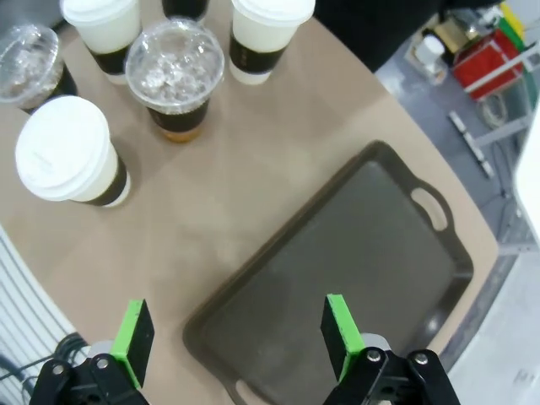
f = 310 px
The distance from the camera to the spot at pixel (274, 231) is 396mm.
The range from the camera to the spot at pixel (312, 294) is 392mm.
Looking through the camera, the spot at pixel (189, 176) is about 380mm away.
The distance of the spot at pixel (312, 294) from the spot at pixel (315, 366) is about 103mm.
